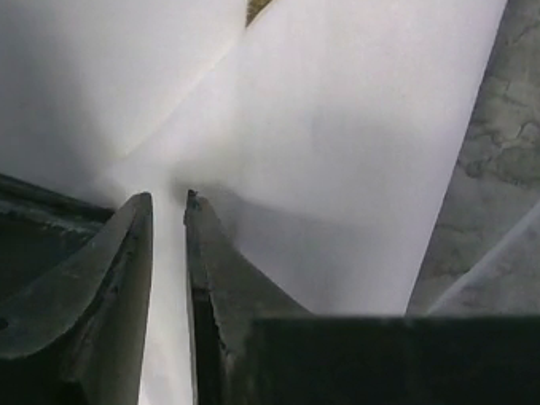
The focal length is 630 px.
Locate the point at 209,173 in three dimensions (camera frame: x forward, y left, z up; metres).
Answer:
(0.154, 0.015, 0.007)

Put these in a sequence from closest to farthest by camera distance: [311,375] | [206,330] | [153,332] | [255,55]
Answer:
[311,375]
[206,330]
[255,55]
[153,332]

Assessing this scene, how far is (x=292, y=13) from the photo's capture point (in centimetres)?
13.5

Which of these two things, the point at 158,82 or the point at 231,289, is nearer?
the point at 231,289

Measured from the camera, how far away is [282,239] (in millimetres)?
155

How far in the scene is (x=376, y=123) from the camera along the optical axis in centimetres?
14.0

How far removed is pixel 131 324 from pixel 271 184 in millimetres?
52

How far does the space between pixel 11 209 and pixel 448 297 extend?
0.342 ft

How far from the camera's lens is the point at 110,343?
0.088m

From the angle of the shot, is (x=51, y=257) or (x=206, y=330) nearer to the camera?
(x=206, y=330)

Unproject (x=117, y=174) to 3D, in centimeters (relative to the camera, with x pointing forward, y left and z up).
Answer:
(16.3, 4.1, 0.7)

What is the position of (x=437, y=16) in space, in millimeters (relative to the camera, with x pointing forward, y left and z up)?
(129, -34, 38)

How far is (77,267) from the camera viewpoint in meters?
0.098

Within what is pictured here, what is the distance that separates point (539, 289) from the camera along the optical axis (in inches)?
5.99

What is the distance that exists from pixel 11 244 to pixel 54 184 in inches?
1.25

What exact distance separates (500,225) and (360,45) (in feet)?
0.170

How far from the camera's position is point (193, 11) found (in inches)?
5.61

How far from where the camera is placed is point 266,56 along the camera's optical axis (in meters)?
0.140

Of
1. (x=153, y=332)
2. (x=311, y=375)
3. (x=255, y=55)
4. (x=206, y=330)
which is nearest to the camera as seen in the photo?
(x=311, y=375)

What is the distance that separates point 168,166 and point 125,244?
1.94 inches

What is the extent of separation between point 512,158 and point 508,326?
11.3 centimetres

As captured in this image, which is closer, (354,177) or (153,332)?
(354,177)

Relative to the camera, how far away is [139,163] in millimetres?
160
